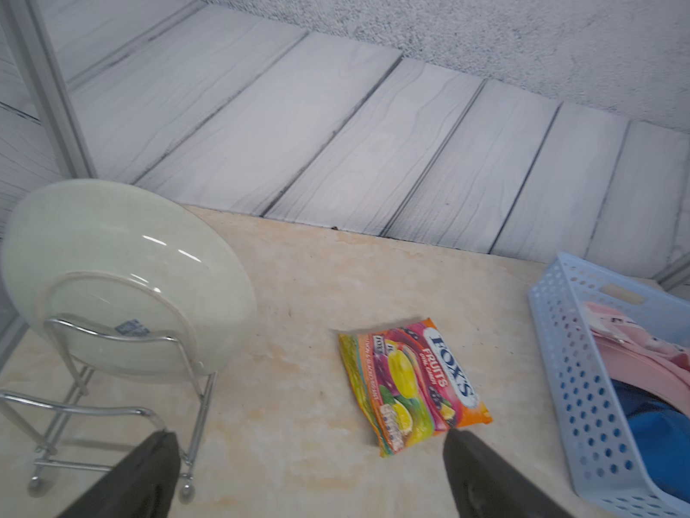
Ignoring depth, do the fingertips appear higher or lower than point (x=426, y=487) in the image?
Higher.
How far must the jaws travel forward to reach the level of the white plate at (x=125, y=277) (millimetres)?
85 mm.
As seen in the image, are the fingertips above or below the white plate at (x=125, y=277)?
Below.
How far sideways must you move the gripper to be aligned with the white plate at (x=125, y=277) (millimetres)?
Left: 101 mm.
